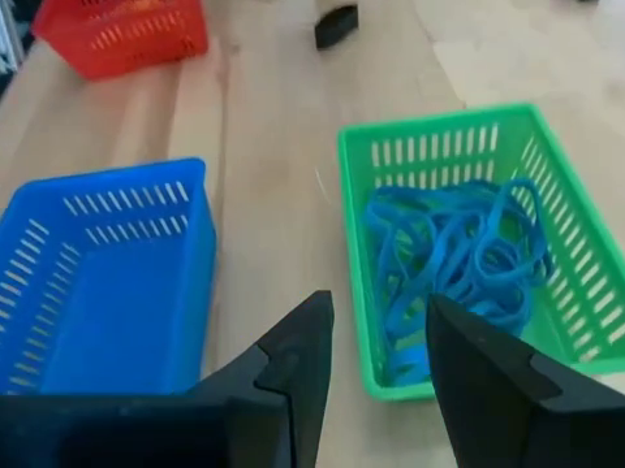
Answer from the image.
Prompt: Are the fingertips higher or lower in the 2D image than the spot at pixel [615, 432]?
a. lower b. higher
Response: b. higher

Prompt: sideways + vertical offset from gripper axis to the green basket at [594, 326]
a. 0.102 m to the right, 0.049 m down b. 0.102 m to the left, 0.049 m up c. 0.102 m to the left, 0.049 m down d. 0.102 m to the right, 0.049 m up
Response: a. 0.102 m to the right, 0.049 m down

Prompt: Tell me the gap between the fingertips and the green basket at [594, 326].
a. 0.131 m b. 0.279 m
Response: a. 0.131 m

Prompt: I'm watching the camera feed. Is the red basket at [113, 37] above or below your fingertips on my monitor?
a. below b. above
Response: b. above

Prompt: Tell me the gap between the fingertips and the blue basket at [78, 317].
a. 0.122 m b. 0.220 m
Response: b. 0.220 m

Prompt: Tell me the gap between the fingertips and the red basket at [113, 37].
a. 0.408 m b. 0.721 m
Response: a. 0.408 m

